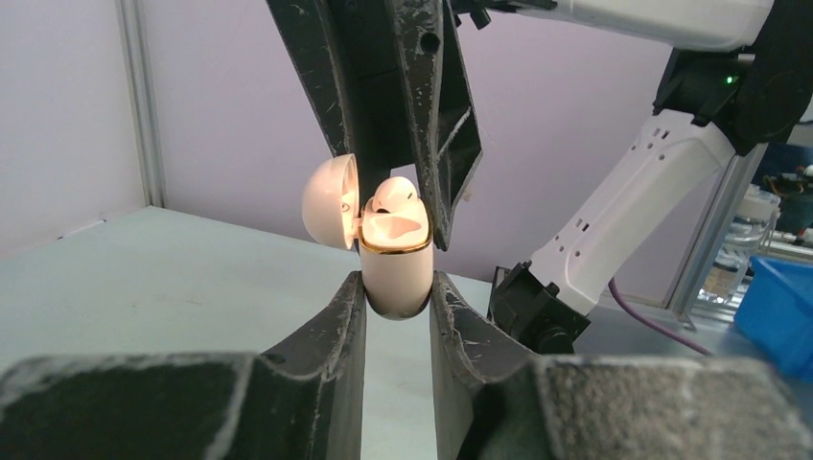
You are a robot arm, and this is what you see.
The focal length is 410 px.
the earbud at (396, 192) forward offset from the fingertips along the gripper's pointing direction = 1.0 cm
TCP lateral offset to the cream case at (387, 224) = left: 0.4 cm
